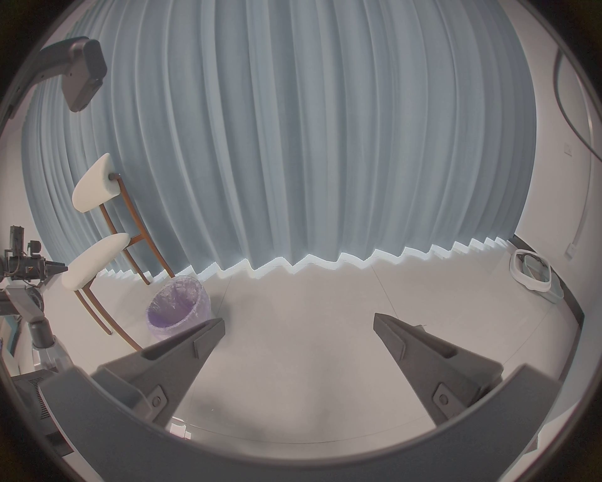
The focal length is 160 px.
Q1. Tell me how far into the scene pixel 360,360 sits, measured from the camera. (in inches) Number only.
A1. 18.3

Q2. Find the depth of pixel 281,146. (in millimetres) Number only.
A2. 547

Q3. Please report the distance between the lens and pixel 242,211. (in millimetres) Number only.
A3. 678

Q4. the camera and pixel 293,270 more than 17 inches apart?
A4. Yes.

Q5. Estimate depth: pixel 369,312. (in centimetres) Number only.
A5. 62.9

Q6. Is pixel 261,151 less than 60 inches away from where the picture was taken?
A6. Yes.

